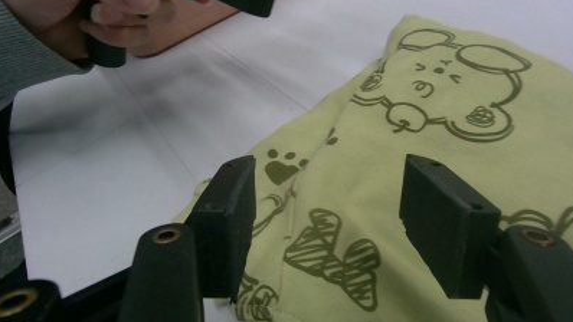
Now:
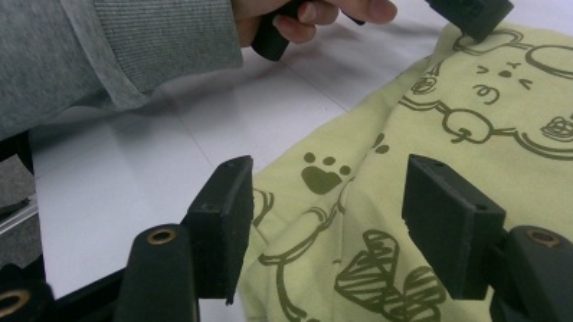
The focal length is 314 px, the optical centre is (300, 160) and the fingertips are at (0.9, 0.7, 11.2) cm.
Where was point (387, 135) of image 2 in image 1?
[338, 129]
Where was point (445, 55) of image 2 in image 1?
[390, 55]
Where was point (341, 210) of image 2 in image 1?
[293, 194]
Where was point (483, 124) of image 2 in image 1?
[419, 115]
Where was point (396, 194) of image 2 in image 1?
[341, 179]
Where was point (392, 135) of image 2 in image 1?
[342, 129]
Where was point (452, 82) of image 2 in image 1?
[395, 79]
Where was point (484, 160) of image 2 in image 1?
[419, 146]
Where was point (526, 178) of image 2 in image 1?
[452, 160]
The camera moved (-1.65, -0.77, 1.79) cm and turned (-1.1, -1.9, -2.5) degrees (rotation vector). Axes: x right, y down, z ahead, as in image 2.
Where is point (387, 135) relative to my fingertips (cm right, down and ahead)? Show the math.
In image 1: (338, 129)
Lens distortion: small
Without the rotation = (338, 129) rotated by (1.1, 1.9, 2.5) degrees = (350, 125)
Parallax in x = 350 - 387 = -37 px
Pixels from centre = 350 - 300 = 50 px
Depth = (focal length * move right - pixels from centre * move ahead) / parallax = (314 * (-1.65) - 50 * 1.79) / (-37) = (-518.1 - 89.5) / (-37) = -607.6 / (-37) = 16.4 cm
Right of the camera = (x - centre x) * depth / focal length = (387 - 300) * 16.4 / 314 = 4.5 cm
Down from the camera = (y - centre y) * depth / focal length = (135 - 160) * 16.4 / 314 = -1.3 cm
Offset = (right, down, depth) - fingertips = (4.5, -1.3, 16.4) - (0.9, 0.7, 11.2) = (3.6, -2.0, 5.2) cm
Between the fingers? no
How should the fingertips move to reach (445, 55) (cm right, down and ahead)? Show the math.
In image 1: (390, 55)
Lens distortion: small
Without the rotation = (390, 55) rotated by (1.1, 1.9, 2.5) degrees = (407, 51)
Parallax in x = 407 - 445 = -38 px
Pixels from centre = 407 - 300 = 107 px
Depth = (focal length * move right - pixels from centre * move ahead) / parallax = (314 * (-1.65) - 107 * 1.79) / (-38) = (-518.1 - 191.53) / (-38) = -709.63 / (-38) = 18.7 cm
Right of the camera = (x - centre x) * depth / focal length = (445 - 300) * 18.7 / 314 = 8.6 cm
Down from the camera = (y - centre y) * depth / focal length = (55 - 160) * 18.7 / 314 = -6.3 cm
Offset = (right, down, depth) - fingertips = (8.6, -6.3, 18.7) - (0.9, 0.7, 11.2) = (7.7, -7.0, 7.5) cm
Between the fingers? no
